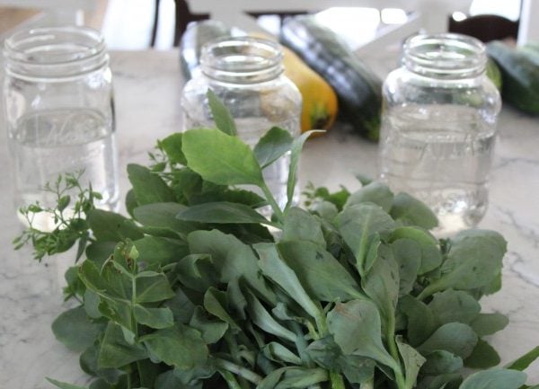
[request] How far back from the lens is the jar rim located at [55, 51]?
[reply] 1.35 meters
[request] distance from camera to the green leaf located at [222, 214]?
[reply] 1.05 meters
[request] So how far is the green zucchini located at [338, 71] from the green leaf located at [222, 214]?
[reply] 0.49 meters
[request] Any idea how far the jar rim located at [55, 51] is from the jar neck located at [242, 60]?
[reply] 0.18 meters
